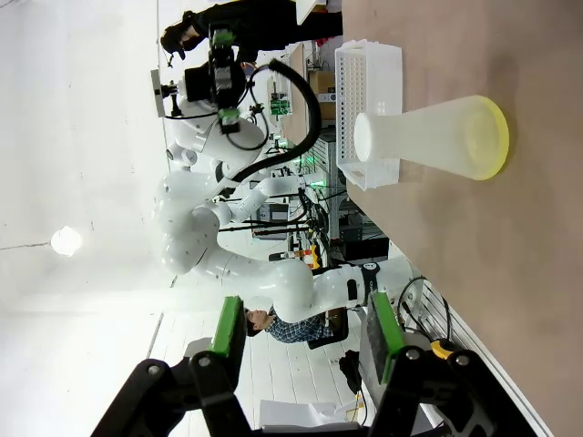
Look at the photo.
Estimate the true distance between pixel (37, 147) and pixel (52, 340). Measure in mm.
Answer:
3085 millimeters
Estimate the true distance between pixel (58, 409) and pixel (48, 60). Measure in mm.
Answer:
4836 millimeters
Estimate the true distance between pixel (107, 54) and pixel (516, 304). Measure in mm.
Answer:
5329 millimeters
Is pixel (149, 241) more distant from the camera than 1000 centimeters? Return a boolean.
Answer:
False
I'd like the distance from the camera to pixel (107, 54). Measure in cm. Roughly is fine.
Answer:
386 centimeters
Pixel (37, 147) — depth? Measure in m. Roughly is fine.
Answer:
4.07 meters
